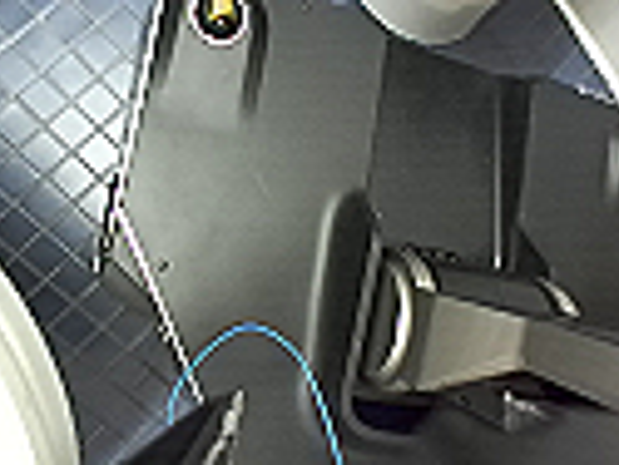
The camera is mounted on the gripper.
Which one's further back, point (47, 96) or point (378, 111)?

point (47, 96)

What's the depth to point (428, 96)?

around 53.3cm

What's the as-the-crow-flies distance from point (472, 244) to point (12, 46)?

around 63.3cm

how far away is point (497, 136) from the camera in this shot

around 55.6cm

